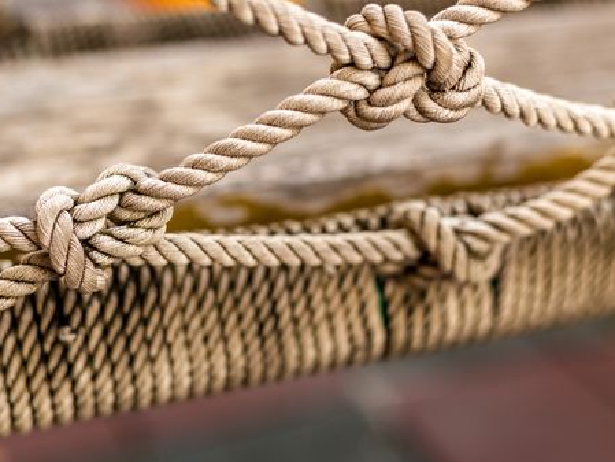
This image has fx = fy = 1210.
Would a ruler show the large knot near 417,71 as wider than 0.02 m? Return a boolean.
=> true
